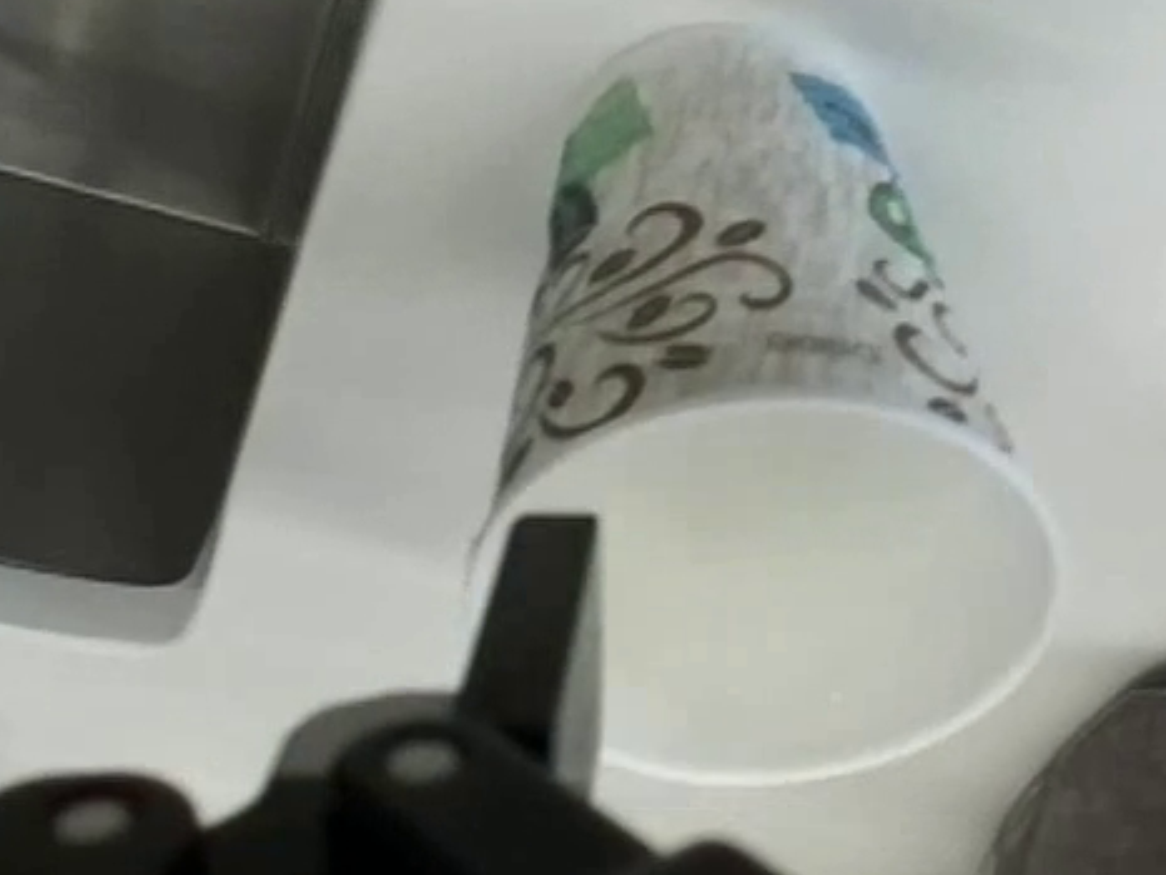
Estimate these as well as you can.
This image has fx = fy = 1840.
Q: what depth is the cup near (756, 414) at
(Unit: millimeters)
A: 237
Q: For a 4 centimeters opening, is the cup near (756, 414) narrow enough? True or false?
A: False
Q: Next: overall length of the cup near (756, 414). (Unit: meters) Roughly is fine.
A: 0.12
